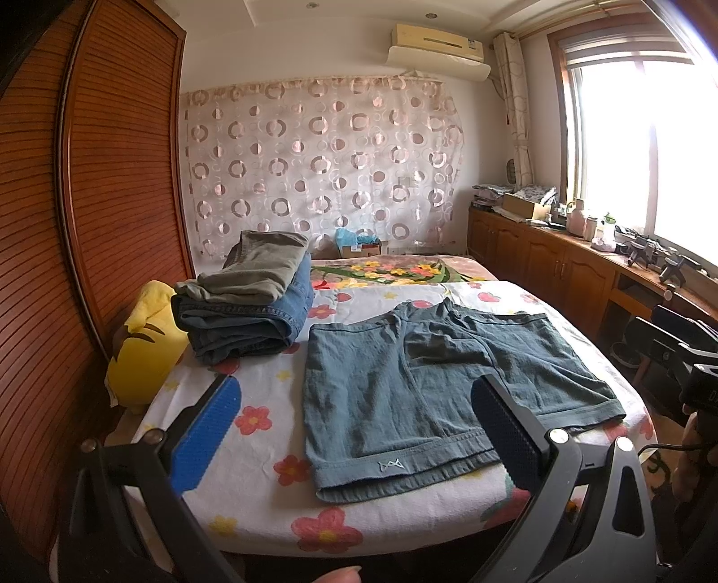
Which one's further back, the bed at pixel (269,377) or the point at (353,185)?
the point at (353,185)

